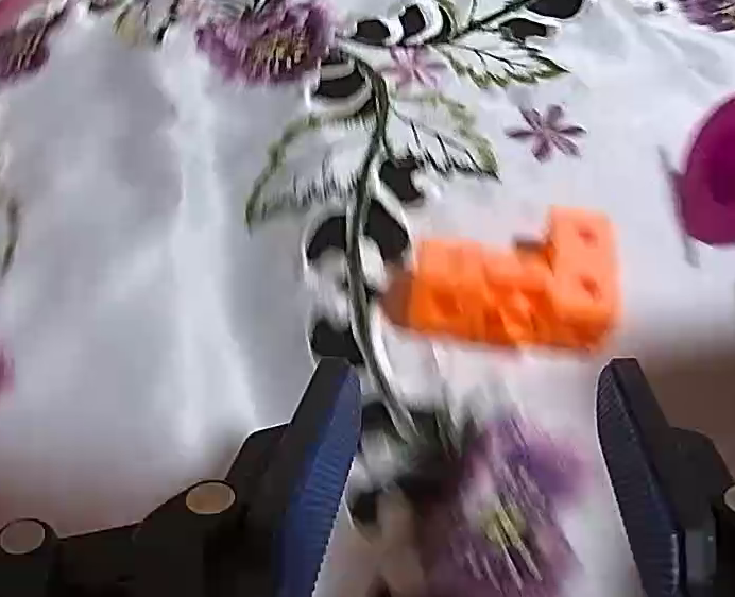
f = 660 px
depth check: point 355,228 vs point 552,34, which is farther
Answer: That's point 552,34.
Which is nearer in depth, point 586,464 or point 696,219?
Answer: That's point 586,464.
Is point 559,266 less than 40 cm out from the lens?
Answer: yes
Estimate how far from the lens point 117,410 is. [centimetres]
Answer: 19.3 cm from the camera.
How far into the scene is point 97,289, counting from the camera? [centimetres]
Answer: Looks like 21.2 cm.
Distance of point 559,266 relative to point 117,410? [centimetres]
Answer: My estimate is 14.2 cm.
